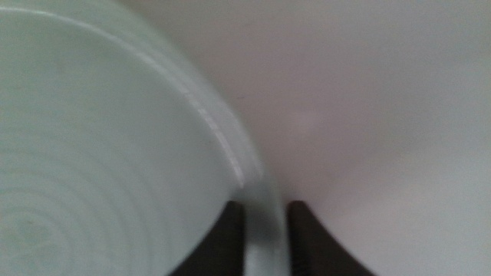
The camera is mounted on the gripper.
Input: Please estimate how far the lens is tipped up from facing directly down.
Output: 13°.
